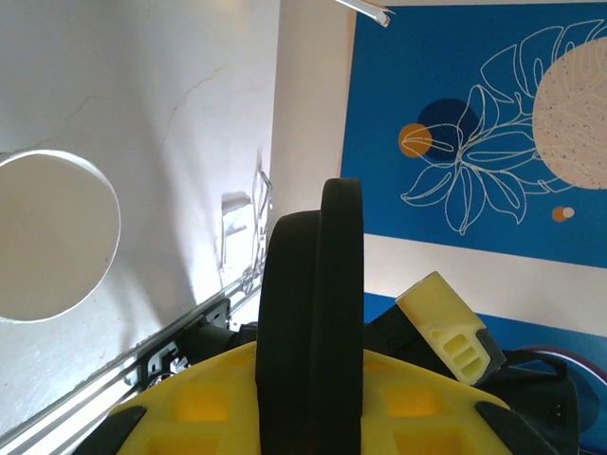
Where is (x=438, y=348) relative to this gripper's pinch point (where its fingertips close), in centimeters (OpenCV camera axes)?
(5.8, 1.9, 7.2)

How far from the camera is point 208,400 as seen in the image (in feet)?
0.236

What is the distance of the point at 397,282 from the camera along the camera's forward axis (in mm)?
756

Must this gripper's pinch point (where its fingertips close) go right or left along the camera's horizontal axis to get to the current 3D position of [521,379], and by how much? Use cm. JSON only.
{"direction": "right", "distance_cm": 14.4}

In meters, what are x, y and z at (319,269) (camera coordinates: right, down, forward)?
(0.003, 0.009, 0.076)

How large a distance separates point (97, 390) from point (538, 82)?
768 millimetres

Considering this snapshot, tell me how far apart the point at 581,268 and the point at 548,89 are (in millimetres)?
321

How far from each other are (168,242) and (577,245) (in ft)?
2.237

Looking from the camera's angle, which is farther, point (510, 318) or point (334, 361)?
point (510, 318)

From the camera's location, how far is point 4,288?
180mm

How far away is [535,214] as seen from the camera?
662 mm

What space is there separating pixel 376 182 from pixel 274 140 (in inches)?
8.76

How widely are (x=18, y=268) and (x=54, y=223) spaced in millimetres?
30

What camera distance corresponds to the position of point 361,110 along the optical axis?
0.704 m

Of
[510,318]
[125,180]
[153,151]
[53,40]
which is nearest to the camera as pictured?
[53,40]

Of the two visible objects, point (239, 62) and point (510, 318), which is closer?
point (239, 62)

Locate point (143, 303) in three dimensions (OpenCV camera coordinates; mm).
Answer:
(-184, 88, 425)

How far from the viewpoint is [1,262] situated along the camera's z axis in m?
0.184

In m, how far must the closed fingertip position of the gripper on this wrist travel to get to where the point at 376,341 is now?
0.138

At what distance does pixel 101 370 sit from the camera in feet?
1.242

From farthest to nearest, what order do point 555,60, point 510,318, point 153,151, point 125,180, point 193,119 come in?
point 510,318, point 555,60, point 193,119, point 153,151, point 125,180

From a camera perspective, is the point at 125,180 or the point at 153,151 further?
the point at 153,151

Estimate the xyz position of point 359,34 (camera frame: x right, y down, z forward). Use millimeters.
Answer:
(102, -352, 678)

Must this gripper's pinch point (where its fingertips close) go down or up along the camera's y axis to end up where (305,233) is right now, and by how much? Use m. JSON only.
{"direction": "up", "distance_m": 0.033}

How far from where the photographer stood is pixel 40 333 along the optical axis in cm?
30.6

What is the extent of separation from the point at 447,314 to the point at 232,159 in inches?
18.26

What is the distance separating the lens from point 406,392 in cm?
7.0
